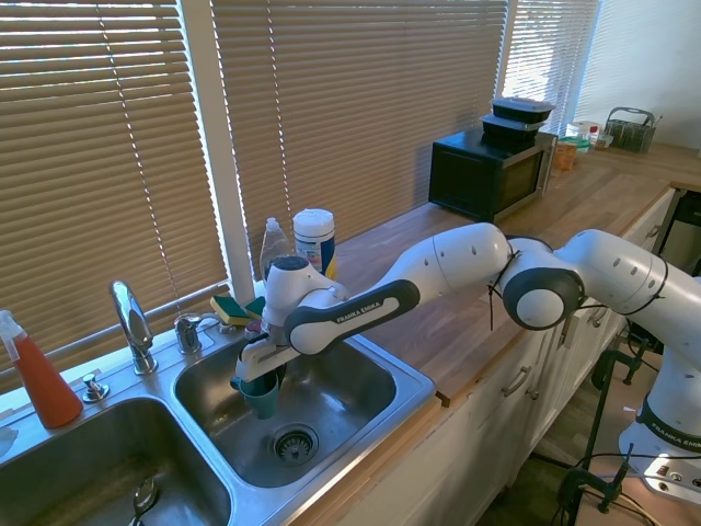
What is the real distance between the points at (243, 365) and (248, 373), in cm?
1.8
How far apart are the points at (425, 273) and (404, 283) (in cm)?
4.1
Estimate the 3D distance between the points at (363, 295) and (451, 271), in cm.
15.6
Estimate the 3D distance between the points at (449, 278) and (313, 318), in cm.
24.6
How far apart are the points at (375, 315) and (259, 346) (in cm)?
28.1
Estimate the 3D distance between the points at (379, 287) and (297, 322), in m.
0.160
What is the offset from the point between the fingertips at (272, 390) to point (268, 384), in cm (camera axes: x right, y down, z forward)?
-0.4, -2.1, -2.1
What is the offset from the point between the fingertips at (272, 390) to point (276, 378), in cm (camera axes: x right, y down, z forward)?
1.5, -3.6, -3.0
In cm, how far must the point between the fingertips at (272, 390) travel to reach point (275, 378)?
5.2
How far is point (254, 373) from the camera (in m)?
0.917
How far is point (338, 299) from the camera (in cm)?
85.8
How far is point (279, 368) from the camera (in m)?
0.993
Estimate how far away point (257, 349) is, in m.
0.896
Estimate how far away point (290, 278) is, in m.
0.851
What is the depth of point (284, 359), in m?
0.978
